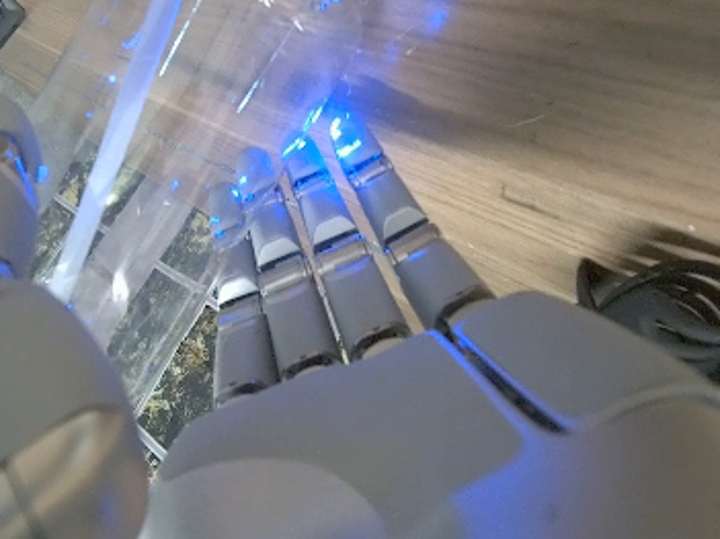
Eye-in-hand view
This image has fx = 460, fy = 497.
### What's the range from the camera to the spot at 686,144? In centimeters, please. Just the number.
12.5

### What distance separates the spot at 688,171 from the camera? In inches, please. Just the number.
5.2

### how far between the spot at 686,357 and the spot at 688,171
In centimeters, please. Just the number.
5.2

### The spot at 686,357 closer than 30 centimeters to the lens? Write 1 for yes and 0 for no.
1

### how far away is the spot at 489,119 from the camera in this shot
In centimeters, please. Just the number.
15.4

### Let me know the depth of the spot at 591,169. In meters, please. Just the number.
0.150

